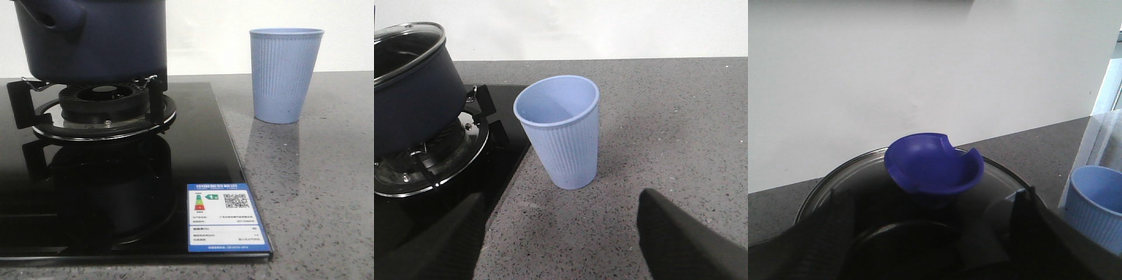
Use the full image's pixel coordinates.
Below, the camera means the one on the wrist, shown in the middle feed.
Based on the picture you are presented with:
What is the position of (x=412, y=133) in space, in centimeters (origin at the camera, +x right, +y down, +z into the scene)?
(-16.3, -0.1, 31.1)

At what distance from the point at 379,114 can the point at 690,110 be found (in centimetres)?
36.4

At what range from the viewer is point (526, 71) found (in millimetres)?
544

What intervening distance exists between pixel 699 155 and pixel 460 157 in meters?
0.29

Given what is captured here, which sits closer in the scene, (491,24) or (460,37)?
(491,24)

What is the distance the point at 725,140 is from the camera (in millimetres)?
334

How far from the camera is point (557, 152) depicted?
267mm

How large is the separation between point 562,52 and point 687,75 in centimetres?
23.1

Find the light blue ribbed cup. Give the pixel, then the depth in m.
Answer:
(561, 131), 0.245 m

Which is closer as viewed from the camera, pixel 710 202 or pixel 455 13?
pixel 710 202

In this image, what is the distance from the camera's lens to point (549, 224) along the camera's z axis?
0.964 feet

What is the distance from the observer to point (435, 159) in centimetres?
36.4

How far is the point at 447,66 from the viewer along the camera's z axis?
33.3 cm

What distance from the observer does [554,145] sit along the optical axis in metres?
0.26

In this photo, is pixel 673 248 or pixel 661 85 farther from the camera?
pixel 661 85

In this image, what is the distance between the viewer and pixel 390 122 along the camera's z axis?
0.29 meters

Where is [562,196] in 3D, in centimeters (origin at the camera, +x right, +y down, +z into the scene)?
(-0.1, 6.9, 31.6)

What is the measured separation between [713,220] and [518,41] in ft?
1.50
